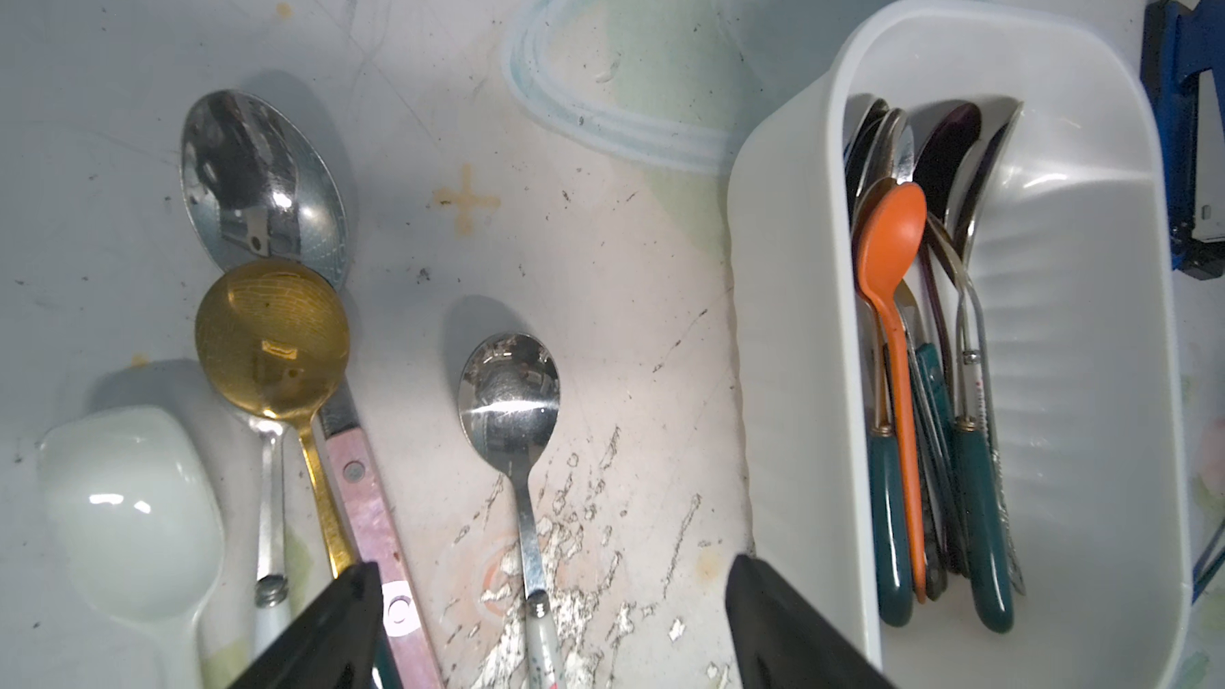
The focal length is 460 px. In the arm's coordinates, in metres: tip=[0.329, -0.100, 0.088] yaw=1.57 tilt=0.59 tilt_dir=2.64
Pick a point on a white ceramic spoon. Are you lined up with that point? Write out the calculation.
White ceramic spoon: at (124, 482)
Where the gripper would land: (496, 464)
Error right in the image ≈ -0.105 m
Error up in the image ≈ 0.006 m (measured parallel to the ground, though from here the point appears below the landing spot)
Image right, in the arm's axes = (cos(yaw), sin(yaw)) = (cos(1.57), sin(1.57)) = (0.001, 1.000)
Image up, in the arm's axes = (-sin(yaw), cos(yaw)) = (-1.000, 0.001)
Move = error right * image right + error up * image up = -0.105 * (0.001, 1.000) + 0.006 * (-1.000, 0.001) = (-0.006, -0.105) m
New position = tip + move = (0.329, -0.100) + (-0.006, -0.105) = (0.323, -0.205) m
Distance to move = sqrt((-0.006)^2 + (-0.105)^2) = 0.105 m
Lined up (within 0.02 m)? 0.105 >= 0.02, so no
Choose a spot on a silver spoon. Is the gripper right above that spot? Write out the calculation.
Silver spoon: at (511, 379)
Where the gripper would land: (496, 464)
Error right in the image ≈ 0.003 m
Error up in the image ≈ 0.029 m
Image right, in the arm's axes = (cos(yaw), sin(yaw)) = (cos(1.57), sin(1.57)) = (0.001, 1.000)
Image up, in the arm's axes = (-sin(yaw), cos(yaw)) = (-1.000, 0.001)
Move = error right * image right + error up * image up = 0.003 * (0.001, 1.000) + 0.029 * (-1.000, 0.001) = (-0.029, 0.003) m
New position = tip + move = (0.329, -0.100) + (-0.029, 0.003) = (0.300, -0.097) m
Distance to move = sqrt((-0.029)^2 + 0.003^2) = 0.029 m
Lined up (within 0.02 m)? 0.029 >= 0.02, so no
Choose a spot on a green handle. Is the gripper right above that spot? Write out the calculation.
Green handle: at (986, 542)
Where the gripper would land: (496, 464)
Error right in the image ≈ 0.214 m
Error up in the image ≈ -0.044 m
Image right, in the arm's axes = (cos(yaw), sin(yaw)) = (cos(1.57), sin(1.57)) = (0.001, 1.000)
Image up, in the arm's axes = (-sin(yaw), cos(yaw)) = (-1.000, 0.001)
Move = error right * image right + error up * image up = 0.214 * (0.001, 1.000) + (-0.044) * (-1.000, 0.001) = (0.044, 0.214) m
New position = tip + move = (0.329, -0.100) + (0.044, 0.214) = (0.373, 0.114) m
Distance to move = sqrt(0.044^2 + 0.214^2) = 0.218 m
Lined up (within 0.02 m)? 0.218 >= 0.02, so no
